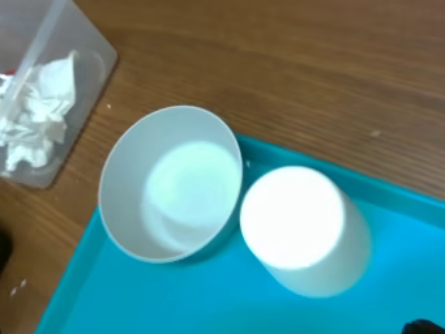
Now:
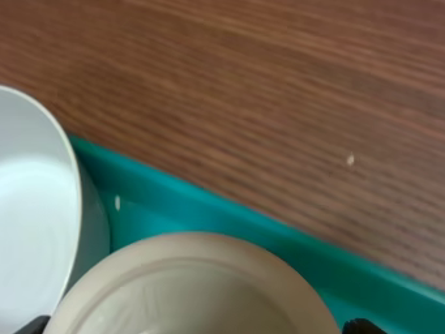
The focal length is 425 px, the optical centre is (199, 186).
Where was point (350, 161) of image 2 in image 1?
[375, 133]
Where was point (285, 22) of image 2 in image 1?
[338, 57]
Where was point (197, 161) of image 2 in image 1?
[291, 139]
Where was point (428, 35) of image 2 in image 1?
[421, 60]
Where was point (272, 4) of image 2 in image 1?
[330, 46]
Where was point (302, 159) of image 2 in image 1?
[349, 134]
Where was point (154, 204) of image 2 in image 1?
[269, 162]
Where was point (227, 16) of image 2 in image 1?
[304, 55]
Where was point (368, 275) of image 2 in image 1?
[381, 187]
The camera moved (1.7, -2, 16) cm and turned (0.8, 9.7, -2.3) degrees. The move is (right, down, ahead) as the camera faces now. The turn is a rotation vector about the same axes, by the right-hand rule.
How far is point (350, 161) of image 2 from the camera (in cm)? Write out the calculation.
Match in image 1: (375, 133)
Lens distortion: small
Corrected for the turn = (375, 133) rotated by (-0.8, -9.7, 2.3) degrees = (297, 147)
Parallax in x = 297 - 350 = -53 px
Pixels from centre = 297 - 199 = 98 px
Depth = (focal length * move right - pixels from centre * move ahead) / parallax = (425 * 1.7 - 98 * 16) / (-53) = (722.5 - 1568) / (-53) = -845.5 / (-53) = 16.0 cm
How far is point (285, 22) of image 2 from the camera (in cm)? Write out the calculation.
Match in image 1: (338, 57)
Lens distortion: small
Corrected for the turn = (338, 57) rotated by (-0.8, -9.7, 2.3) degrees = (266, 72)
Parallax in y = 72 - 22 = 50 px
Pixels from centre = 72 - 186 = -114 px
Depth = (focal length * move down - pixels from centre * move ahead) / parallax = (425 * (-2) - (-114) * 16) / 50 = (-850 - (-1824)) / 50 = 974 / 50 = 19.5 cm
